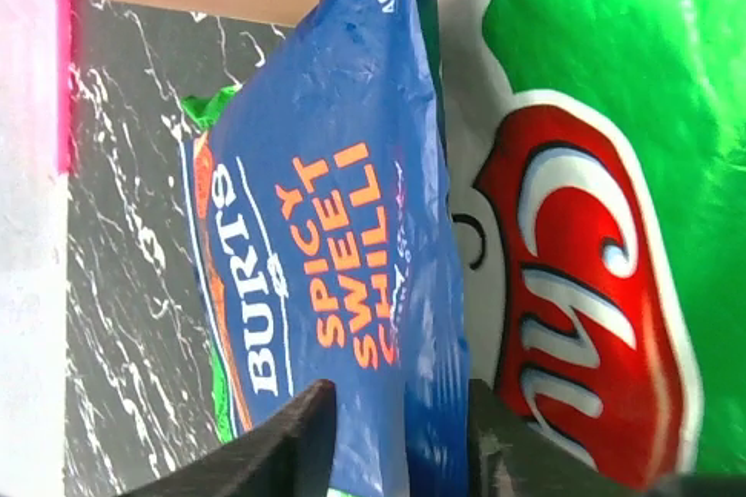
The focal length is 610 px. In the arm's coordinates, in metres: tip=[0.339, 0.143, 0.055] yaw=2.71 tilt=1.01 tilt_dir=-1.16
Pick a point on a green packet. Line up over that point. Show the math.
Green packet: at (683, 126)
Where the gripper would land: (395, 391)
Error right in the image ≈ 0.062 m
Error up in the image ≈ 0.061 m
Image right, in the arm's axes = (cos(yaw), sin(yaw)) = (cos(2.71), sin(2.71)) = (-0.908, 0.418)
Image up, in the arm's axes = (-sin(yaw), cos(yaw)) = (-0.418, -0.908)
Move = error right × image right + error up × image up = 0.062 × (-0.908, 0.418) + 0.061 × (-0.418, -0.908) = (-0.082, -0.029) m
Goal = tip + move = (0.339, 0.143) + (-0.082, -0.029) = (0.257, 0.114) m
Distance to move = √((-0.082)² + (-0.029)²) = 0.087 m
Lined up before the move (within 0.02 m)? 0.087 ≥ 0.02, so no
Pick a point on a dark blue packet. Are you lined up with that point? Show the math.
Dark blue packet: at (329, 272)
Where the gripper would land: (395, 391)
Error right in the image ≈ -0.035 m
Error up in the image ≈ 0.023 m
Image right, in the arm's axes = (cos(yaw), sin(yaw)) = (cos(2.71), sin(2.71)) = (-0.908, 0.418)
Image up, in the arm's axes = (-sin(yaw), cos(yaw)) = (-0.418, -0.908)
Move = error right × image right + error up × image up = -0.035 × (-0.908, 0.418) + 0.023 × (-0.418, -0.908) = (0.022, -0.036) m
Goal = tip + move = (0.339, 0.143) + (0.022, -0.036) = (0.361, 0.107) m
Distance to move = √(0.022² + (-0.036)²) = 0.042 m
Lined up (within 0.02 m)? 0.042 ≥ 0.02, so no
